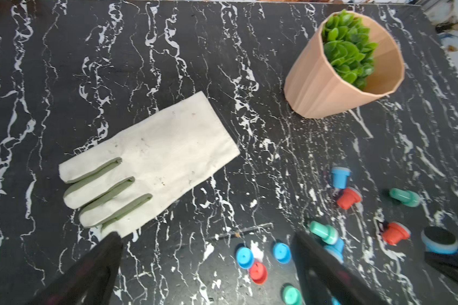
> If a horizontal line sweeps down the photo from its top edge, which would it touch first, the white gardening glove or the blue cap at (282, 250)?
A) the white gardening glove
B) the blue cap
A) the white gardening glove
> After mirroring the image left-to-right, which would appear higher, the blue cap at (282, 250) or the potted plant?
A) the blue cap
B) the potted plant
B) the potted plant
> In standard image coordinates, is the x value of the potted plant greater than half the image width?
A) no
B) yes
B) yes
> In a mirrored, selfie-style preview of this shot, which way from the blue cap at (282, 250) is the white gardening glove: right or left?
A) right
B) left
A) right
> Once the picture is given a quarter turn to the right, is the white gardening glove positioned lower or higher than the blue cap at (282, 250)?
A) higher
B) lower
A) higher
